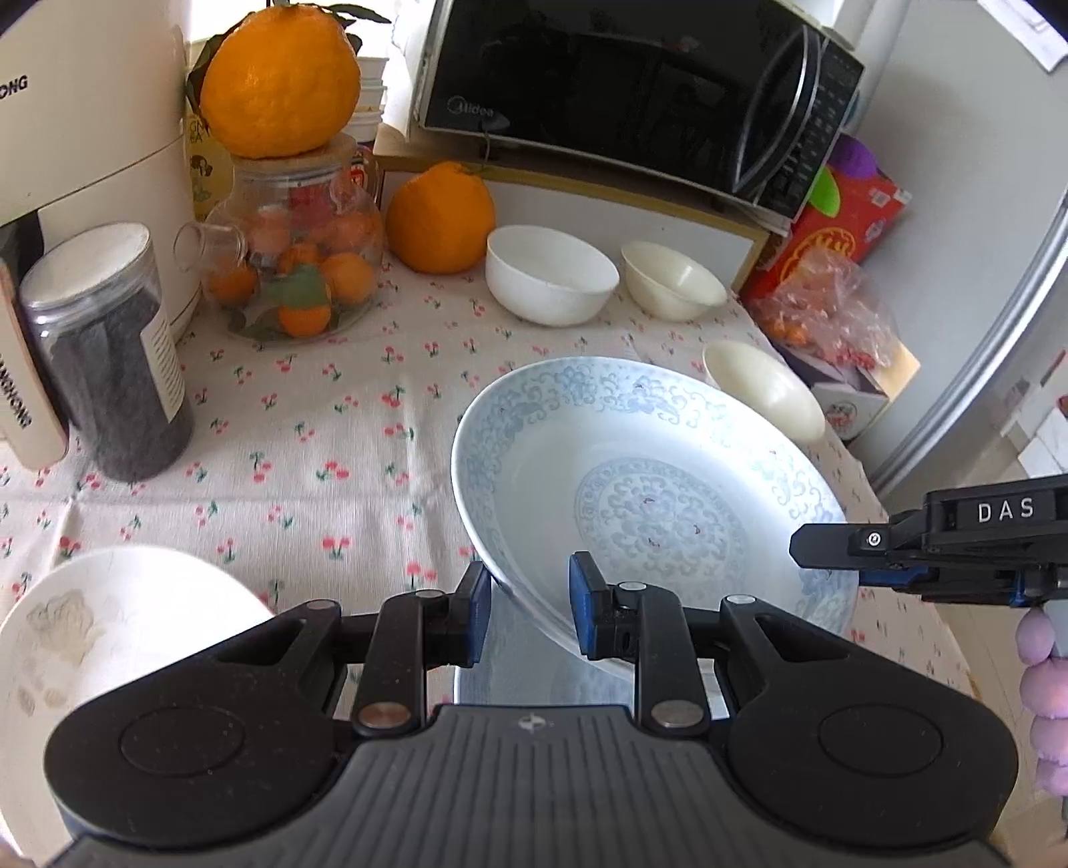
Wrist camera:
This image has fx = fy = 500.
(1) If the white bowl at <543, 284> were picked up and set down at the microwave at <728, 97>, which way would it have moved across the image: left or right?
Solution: right
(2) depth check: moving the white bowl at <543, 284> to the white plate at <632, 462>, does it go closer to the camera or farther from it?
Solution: closer
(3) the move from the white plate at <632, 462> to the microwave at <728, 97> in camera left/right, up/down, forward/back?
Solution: right 15.4 centimeters; up 36.2 centimeters; forward 16.2 centimeters
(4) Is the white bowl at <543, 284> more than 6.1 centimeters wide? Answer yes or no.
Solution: yes
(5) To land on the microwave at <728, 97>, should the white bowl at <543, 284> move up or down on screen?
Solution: up
